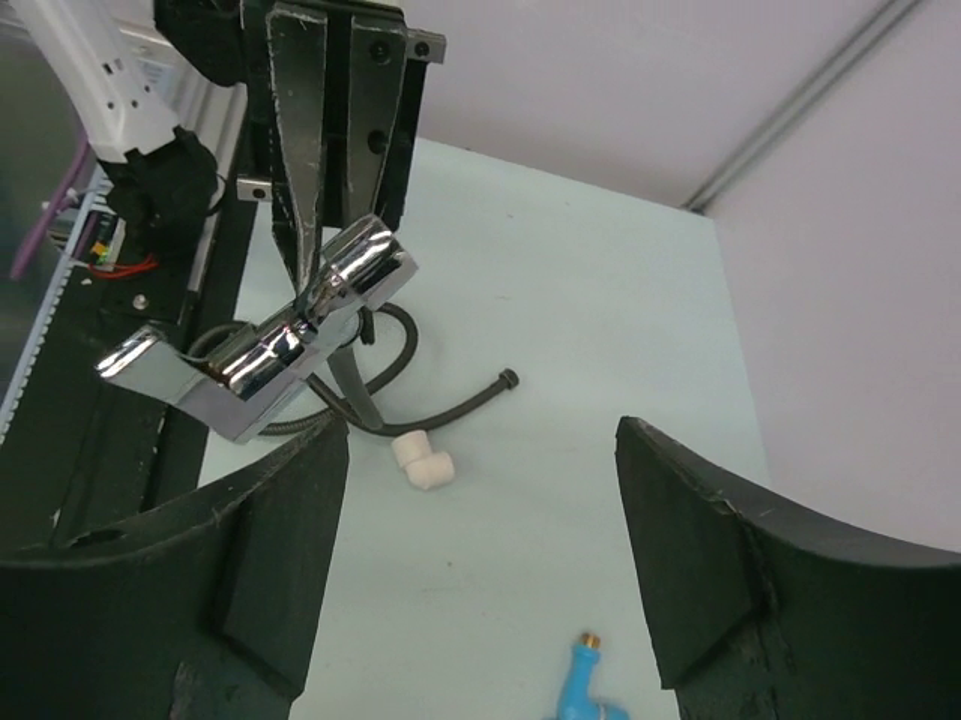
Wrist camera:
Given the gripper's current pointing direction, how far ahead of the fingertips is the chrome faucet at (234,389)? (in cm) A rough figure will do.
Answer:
2 centimetres
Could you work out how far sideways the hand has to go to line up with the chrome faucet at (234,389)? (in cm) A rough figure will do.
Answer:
left by 7 centimetres
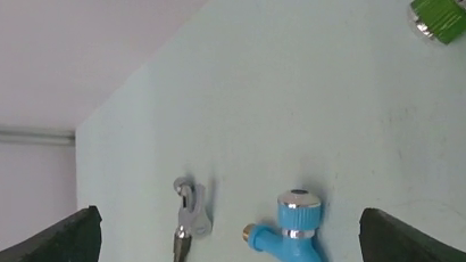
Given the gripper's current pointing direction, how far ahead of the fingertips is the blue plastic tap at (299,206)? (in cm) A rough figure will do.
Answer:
13 centimetres
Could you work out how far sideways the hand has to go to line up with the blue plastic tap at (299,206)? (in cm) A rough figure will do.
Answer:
right by 6 centimetres
